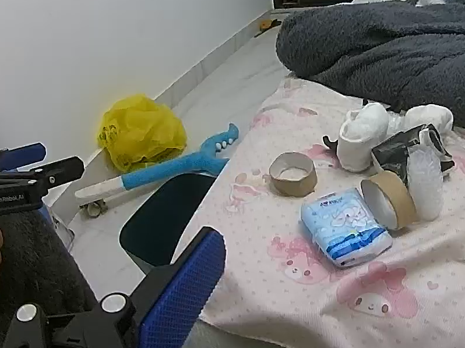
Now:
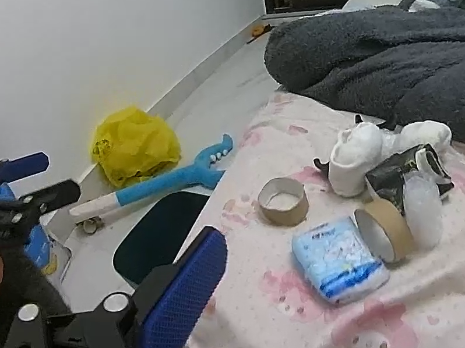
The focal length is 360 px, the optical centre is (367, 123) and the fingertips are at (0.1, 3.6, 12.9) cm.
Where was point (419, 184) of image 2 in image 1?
[422, 157]
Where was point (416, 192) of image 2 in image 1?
[419, 164]
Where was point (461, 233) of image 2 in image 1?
[460, 208]
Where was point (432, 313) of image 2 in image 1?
[431, 279]
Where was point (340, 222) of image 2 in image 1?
[347, 193]
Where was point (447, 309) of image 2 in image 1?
[445, 276]
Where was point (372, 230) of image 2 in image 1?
[377, 199]
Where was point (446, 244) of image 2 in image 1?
[445, 217]
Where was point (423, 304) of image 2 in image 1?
[423, 269]
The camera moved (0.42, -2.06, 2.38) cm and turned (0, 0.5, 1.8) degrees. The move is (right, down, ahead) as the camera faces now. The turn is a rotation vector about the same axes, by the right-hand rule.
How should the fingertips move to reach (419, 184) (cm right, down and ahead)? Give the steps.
Same point in image 1: (422, 157)
Lens distortion: small
Without the rotation = (422, 157) rotated by (0, -0.5, -1.8) degrees = (420, 155)
Parallax in y = 155 - 184 = -29 px
Pixels from centre = 155 - 123 = 32 px
Depth = (focal length * move down - pixels from centre * move ahead) / parallax = (360 * (-2.06) - 32 * 2.38) / (-29) = (-741.6 - 76.16) / (-29) = -817.76 / (-29) = 28.2 cm
Right of the camera = (x - centre x) * depth / focal length = (419 - 367) * 28.2 / 360 = 4.1 cm
Down from the camera = (y - centre y) * depth / focal length = (184 - 123) * 28.2 / 360 = 4.8 cm
From the fingertips = (right, down, depth) - fingertips = (4.1, 4.8, 28.2) - (0.1, 3.6, 12.9) = (4.0, 1.2, 15.3) cm
Would the fingertips close on that exact spot? no
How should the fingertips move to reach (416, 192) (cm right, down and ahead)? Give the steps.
Same point in image 1: (419, 164)
Lens distortion: small
Without the rotation = (419, 164) rotated by (0, -0.5, -1.8) degrees = (417, 162)
Parallax in y = 162 - 192 = -30 px
Pixels from centre = 162 - 123 = 39 px
Depth = (focal length * move down - pixels from centre * move ahead) / parallax = (360 * (-2.06) - 39 * 2.38) / (-30) = (-741.6 - 92.82) / (-30) = -834.42 / (-30) = 27.8 cm
Right of the camera = (x - centre x) * depth / focal length = (416 - 367) * 27.8 / 360 = 3.8 cm
Down from the camera = (y - centre y) * depth / focal length = (192 - 123) * 27.8 / 360 = 5.3 cm
From the fingertips = (right, down, depth) - fingertips = (3.8, 5.3, 27.8) - (0.1, 3.6, 12.9) = (3.7, 1.7, 14.9) cm
Would the fingertips close on that exact spot? no
